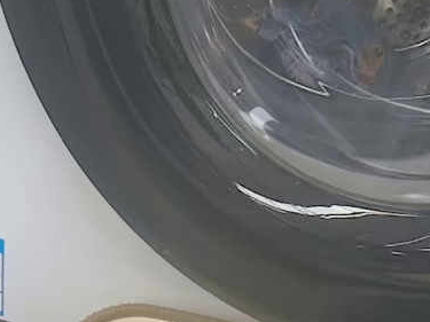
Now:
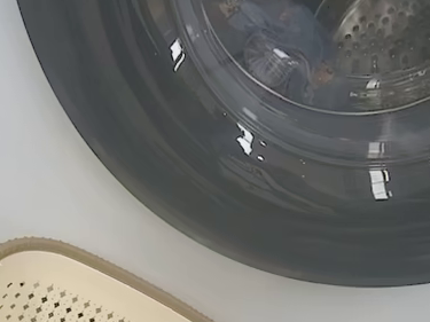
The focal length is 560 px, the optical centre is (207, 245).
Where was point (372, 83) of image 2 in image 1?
[427, 49]
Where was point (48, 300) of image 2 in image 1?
out of view
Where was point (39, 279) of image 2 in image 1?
out of view
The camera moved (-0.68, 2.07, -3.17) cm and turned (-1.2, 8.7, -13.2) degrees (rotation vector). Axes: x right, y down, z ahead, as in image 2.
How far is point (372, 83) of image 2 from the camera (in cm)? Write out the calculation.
In image 1: (427, 49)
Lens distortion: small
Corrected for the turn = (427, 49) rotated by (1.2, -8.7, 13.2) degrees = (373, 90)
Disparity in y = 90 - 83 = 7 px, too small to triangulate
Depth by eye ≈ 43.0 cm
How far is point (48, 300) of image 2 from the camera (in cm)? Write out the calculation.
In image 1: out of view, so can't triangulate
Depth by eye ≈ 52.4 cm
